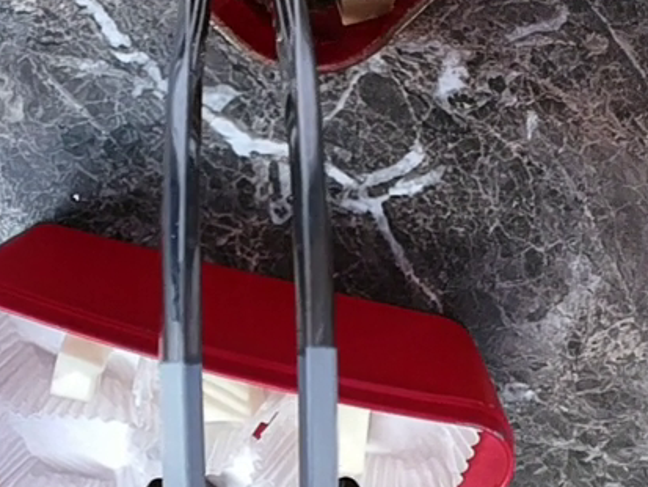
Relative to the camera, is the spot at (352, 335) farther off than the spot at (400, 478)? Format: JSON -> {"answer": false}
How far from the camera would you say the spot at (44, 278) is (meters)? Format: JSON -> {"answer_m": 0.142}
Guess how far the spot at (466, 409) is from the lens. Answer in meters. Format: JSON -> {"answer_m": 0.136}
